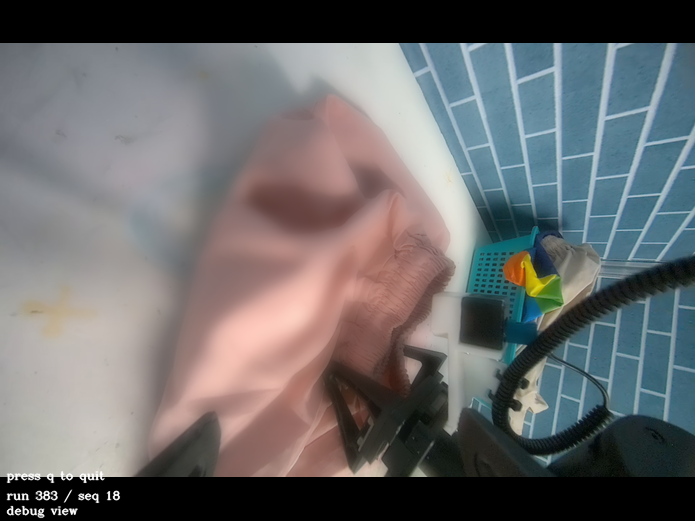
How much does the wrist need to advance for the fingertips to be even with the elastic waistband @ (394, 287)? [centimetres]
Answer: 12.4cm
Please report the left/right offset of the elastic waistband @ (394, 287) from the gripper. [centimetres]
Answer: right by 5.1cm
